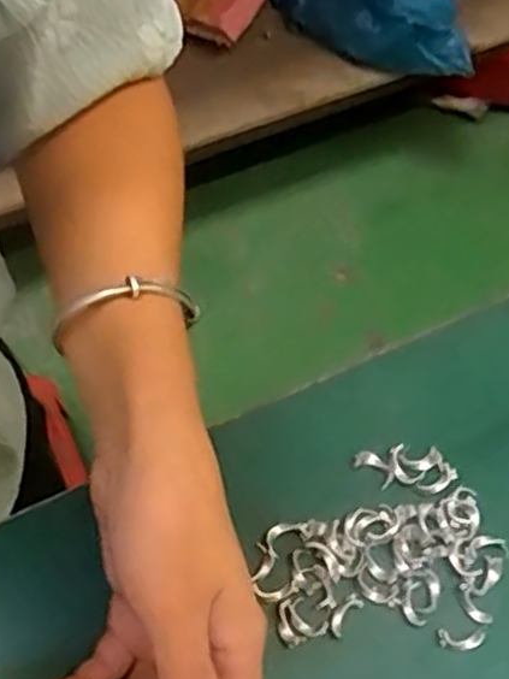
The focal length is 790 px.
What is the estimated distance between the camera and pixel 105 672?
282 mm

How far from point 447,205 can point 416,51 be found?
0.924 feet

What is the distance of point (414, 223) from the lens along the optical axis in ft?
4.192

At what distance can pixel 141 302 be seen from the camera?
0.304m

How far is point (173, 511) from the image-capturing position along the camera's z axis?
25.2cm

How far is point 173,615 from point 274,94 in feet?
3.241

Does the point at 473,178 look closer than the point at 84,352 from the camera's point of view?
No

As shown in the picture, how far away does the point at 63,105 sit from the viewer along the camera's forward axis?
0.331 m

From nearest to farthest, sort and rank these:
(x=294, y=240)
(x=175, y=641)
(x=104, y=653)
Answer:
(x=175, y=641) < (x=104, y=653) < (x=294, y=240)

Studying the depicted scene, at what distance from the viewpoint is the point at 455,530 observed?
1.100ft

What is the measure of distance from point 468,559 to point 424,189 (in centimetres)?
104.3

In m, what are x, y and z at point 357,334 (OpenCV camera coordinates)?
(0.153, -0.006, 1.178)

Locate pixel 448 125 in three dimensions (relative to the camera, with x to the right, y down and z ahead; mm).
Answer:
(318, -346, 1354)

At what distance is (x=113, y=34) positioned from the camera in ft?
1.097

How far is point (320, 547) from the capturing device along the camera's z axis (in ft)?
1.063

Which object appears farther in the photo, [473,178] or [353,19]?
[473,178]

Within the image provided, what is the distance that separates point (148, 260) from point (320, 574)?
0.149 metres

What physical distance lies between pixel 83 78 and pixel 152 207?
0.187 ft

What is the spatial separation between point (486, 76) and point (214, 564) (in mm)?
1323

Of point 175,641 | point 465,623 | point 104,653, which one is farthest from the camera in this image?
point 465,623

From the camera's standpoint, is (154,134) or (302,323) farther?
(302,323)

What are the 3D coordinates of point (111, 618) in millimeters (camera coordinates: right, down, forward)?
(-55, 106, 290)

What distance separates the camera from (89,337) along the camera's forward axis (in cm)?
30.2
